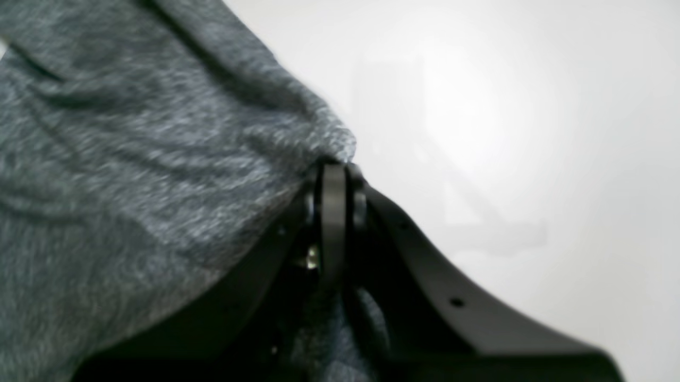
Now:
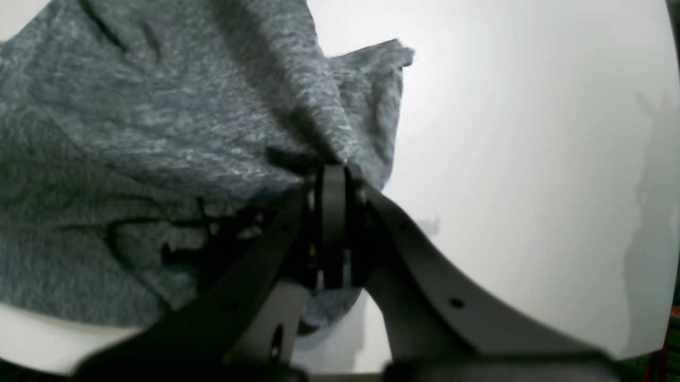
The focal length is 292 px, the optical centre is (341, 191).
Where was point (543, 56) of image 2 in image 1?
out of view
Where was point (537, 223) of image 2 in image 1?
out of view
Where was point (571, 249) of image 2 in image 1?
out of view
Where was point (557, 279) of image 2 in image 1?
out of view
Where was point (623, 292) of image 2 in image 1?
out of view
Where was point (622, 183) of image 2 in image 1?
out of view
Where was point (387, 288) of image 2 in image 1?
on the gripper
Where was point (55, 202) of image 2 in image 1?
out of view
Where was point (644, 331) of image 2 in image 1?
out of view
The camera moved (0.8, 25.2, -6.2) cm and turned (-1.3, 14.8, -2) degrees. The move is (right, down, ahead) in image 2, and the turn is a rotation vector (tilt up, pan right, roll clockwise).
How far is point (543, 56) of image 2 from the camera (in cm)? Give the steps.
In image 1: out of view, so can't triangulate
Depth ≈ 27.5 cm
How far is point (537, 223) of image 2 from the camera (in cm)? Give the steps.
In image 1: out of view, so can't triangulate
Depth ≈ 27.1 cm
